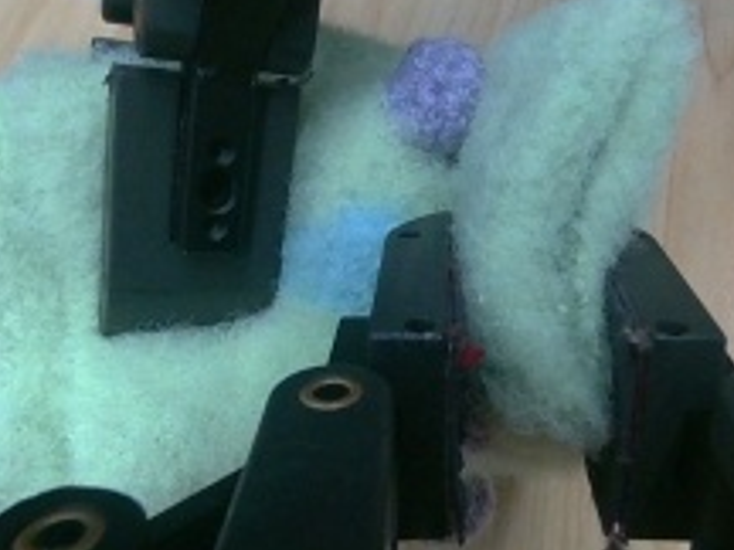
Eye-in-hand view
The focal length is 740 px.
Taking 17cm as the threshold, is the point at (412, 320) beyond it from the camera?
No
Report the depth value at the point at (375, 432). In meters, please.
0.064m
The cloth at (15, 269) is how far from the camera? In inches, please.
4.1in
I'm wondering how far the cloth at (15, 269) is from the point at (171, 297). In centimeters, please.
2.6cm
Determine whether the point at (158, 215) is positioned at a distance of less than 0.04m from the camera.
No
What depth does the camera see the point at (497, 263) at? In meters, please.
0.082m
